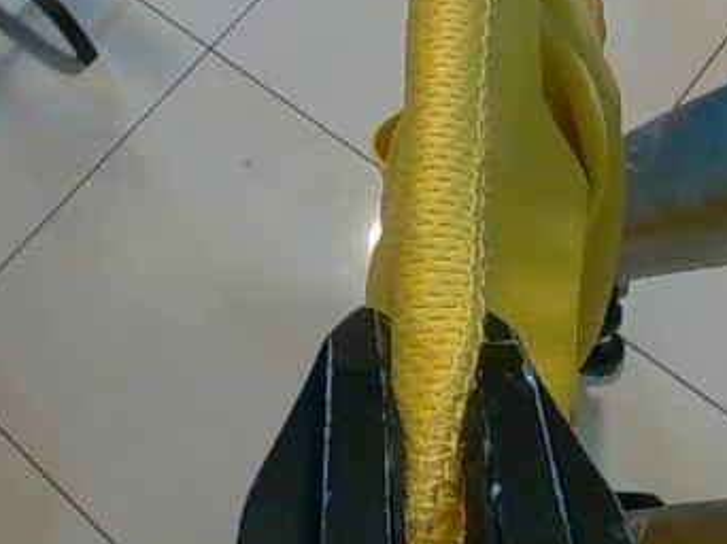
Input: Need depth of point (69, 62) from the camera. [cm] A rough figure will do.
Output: About 114 cm.
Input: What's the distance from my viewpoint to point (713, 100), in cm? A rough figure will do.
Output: About 46 cm.
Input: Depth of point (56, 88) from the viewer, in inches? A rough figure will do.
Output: About 44 in.
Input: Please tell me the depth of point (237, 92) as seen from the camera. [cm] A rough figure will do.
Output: About 113 cm.
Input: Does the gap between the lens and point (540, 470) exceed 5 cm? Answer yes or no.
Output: Yes.
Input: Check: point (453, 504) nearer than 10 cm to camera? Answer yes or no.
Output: Yes.
